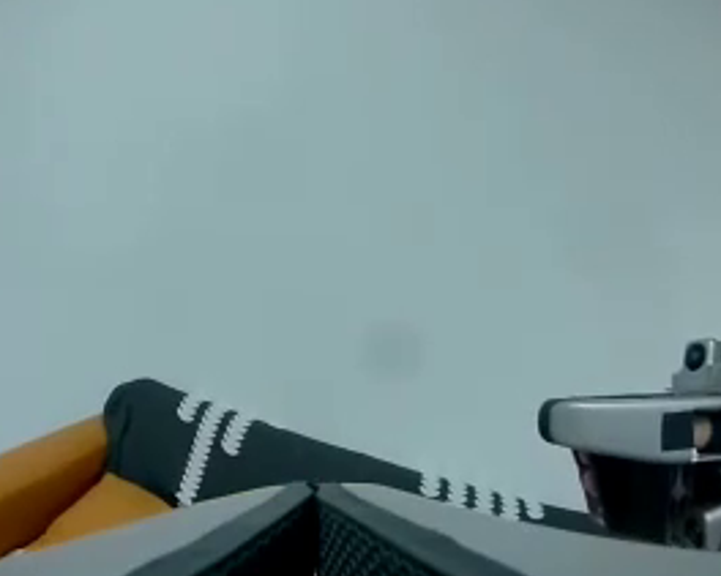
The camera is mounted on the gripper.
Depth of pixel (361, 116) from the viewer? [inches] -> 37.8 inches
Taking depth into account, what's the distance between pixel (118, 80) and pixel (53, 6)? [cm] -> 46.6 centimeters
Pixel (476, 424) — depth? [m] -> 0.940 meters
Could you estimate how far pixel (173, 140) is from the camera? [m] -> 0.957 meters
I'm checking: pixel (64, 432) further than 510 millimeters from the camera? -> yes
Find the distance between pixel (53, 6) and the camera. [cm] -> 97.0 centimeters
